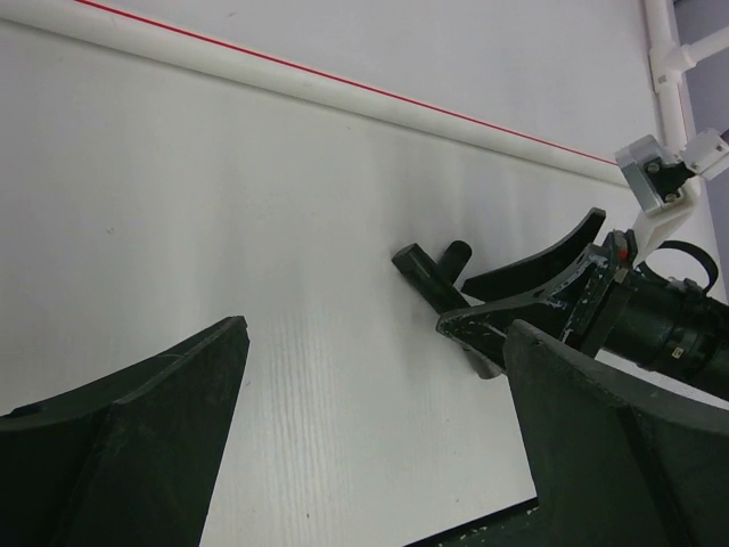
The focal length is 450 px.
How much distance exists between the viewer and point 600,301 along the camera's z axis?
0.860 feet

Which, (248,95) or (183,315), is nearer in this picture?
(183,315)

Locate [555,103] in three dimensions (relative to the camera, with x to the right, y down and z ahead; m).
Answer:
(0.212, -0.196, 0.507)

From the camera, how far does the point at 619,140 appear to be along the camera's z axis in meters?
0.570

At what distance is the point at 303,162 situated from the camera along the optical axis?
0.320 metres

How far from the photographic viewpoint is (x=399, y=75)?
38.6 centimetres

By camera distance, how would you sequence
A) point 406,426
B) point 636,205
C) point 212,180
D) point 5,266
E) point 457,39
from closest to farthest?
1. point 5,266
2. point 212,180
3. point 406,426
4. point 457,39
5. point 636,205

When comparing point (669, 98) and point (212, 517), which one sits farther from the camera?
point (669, 98)

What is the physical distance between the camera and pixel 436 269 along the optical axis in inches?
13.35

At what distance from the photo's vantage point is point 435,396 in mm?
349

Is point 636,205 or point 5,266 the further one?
point 636,205

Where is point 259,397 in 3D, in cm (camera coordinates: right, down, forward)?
(-6.9, 7.6, 27.6)

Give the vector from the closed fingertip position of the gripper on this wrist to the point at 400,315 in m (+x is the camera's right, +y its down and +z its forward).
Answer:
(0.022, 0.012, 0.194)

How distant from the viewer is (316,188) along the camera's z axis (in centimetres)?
32.1

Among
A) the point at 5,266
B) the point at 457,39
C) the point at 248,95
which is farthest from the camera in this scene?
the point at 457,39

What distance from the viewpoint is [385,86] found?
37.6 cm

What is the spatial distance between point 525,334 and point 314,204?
0.219 meters

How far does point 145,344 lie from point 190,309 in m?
0.031

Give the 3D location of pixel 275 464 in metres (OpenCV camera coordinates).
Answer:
(-0.059, 0.118, 0.275)

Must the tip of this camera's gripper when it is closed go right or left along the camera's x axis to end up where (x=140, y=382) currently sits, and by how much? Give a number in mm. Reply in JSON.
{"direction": "left", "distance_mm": 48}

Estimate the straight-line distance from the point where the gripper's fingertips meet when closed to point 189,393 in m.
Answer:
0.063

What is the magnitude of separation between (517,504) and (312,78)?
38.0 cm

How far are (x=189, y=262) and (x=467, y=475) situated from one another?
0.872 feet

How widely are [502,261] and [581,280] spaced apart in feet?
0.467

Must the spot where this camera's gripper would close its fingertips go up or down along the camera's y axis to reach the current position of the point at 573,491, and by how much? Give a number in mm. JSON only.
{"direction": "down", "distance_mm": 28}

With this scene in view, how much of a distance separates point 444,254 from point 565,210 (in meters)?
0.195

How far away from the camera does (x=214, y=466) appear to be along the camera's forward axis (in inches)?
4.83
